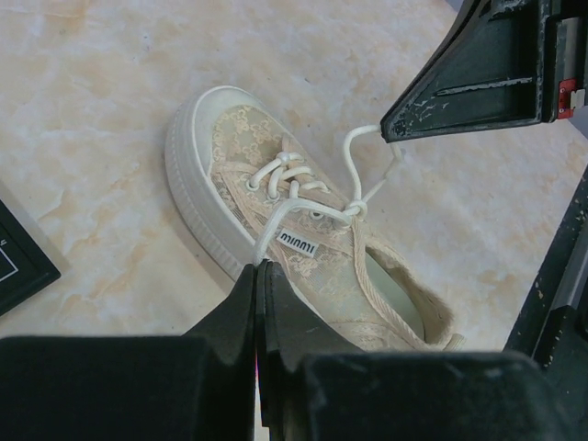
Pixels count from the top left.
Operator: Point 234,18 or point 198,174, which one's closer?
A) point 198,174 B) point 234,18
Robot: A
Operator: Can you tell how far point 333,105 is from the camera?
A) 1.687 m B) 0.651 m C) 1.048 m D) 0.405 m
Robot: D
Operator: Could you estimate how far point 494,84 is from the camera?
A) 0.225 m B) 0.021 m C) 0.046 m D) 0.102 m
Robot: A
Operator: At what distance from the camera does point 220,412 appear?
A) 0.064 m B) 0.042 m
Robot: B
Operator: I want to know how far point 220,412 is from point 118,48.
A) 0.172 m B) 0.352 m
Robot: B
Operator: What's the distance from my viewpoint to point 341,229?
A) 0.436 m B) 0.129 m C) 0.800 m D) 0.237 m
Robot: D
Operator: From this vantage point, how far off is point 118,48?
A) 0.526 m B) 0.320 m
Robot: B
